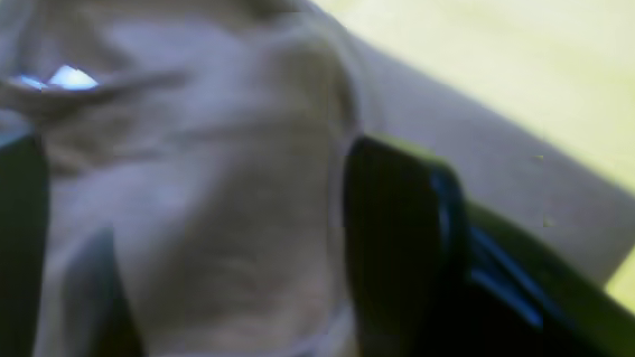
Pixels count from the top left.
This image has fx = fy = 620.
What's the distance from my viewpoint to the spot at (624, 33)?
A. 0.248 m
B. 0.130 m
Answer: A
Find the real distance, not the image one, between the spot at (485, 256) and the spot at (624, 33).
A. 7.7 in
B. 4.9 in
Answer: A
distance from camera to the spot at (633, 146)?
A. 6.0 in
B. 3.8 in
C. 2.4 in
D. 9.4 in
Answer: D
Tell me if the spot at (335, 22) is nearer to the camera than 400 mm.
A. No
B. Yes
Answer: B
